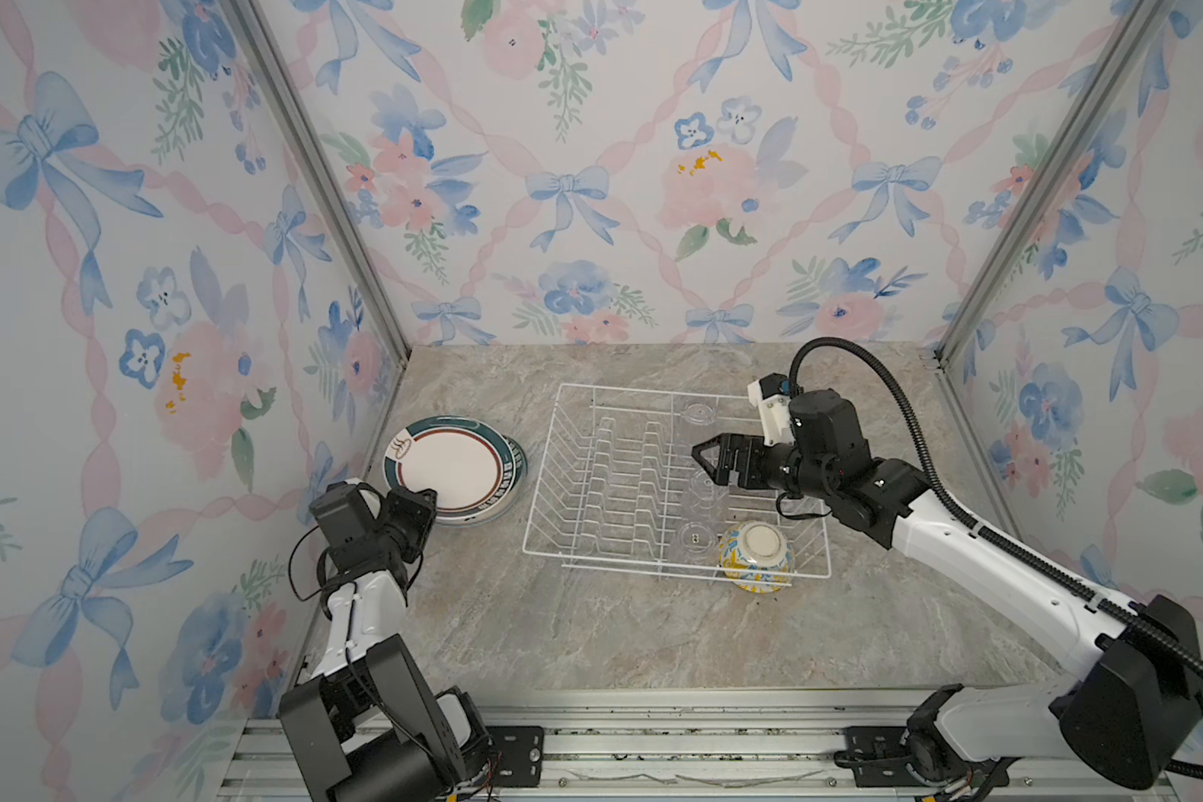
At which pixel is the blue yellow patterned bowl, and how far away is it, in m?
(757, 556), 0.859 m
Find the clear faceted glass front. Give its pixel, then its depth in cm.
(695, 540), 83.7 cm
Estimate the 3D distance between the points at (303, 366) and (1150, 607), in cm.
108.1
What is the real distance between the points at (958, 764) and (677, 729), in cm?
34.4
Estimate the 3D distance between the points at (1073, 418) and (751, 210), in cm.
62.0
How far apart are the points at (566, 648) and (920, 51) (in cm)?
100.9
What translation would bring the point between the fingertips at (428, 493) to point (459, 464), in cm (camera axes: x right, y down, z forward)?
2.6, -3.9, 6.8
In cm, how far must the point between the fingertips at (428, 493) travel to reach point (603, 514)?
28.3
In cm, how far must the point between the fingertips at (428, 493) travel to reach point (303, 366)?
29.9
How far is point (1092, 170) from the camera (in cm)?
86.3
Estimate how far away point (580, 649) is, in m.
0.85
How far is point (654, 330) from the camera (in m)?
1.22
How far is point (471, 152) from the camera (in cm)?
92.8
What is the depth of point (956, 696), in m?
0.66
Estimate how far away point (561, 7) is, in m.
0.78
